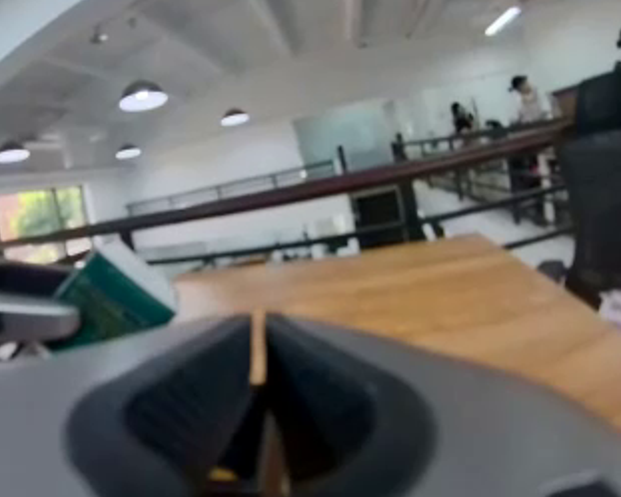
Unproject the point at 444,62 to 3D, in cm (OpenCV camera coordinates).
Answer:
(289.9, -360.1, 525.0)

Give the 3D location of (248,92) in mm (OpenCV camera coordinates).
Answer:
(-1274, -3307, 5731)

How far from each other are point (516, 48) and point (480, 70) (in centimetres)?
100.3

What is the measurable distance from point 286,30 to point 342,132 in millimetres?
2418

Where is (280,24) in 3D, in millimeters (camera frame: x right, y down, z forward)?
(-408, -3822, 4238)

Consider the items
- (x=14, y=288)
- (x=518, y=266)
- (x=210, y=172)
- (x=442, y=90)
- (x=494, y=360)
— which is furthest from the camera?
(x=210, y=172)

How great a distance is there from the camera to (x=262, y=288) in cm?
83.0

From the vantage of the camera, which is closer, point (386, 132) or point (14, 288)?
point (14, 288)

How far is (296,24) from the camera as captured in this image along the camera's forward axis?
437.9cm

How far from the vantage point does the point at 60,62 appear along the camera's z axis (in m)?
3.03

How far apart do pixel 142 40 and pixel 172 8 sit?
84.7 cm

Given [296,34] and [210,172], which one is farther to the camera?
[210,172]

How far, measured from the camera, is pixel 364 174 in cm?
111.1

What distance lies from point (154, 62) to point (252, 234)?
4127 mm

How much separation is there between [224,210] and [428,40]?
6.35m

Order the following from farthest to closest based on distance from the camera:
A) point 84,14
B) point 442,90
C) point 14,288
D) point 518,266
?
point 442,90, point 84,14, point 518,266, point 14,288

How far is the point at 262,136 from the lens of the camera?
6.02 m

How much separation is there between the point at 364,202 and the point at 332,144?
1.65 meters

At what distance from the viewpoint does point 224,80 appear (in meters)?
5.69

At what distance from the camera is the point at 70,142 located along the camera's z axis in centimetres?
414.1

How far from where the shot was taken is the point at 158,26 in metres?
3.13

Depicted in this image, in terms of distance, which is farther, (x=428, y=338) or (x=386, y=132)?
(x=386, y=132)

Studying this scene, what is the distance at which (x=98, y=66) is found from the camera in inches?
143.69
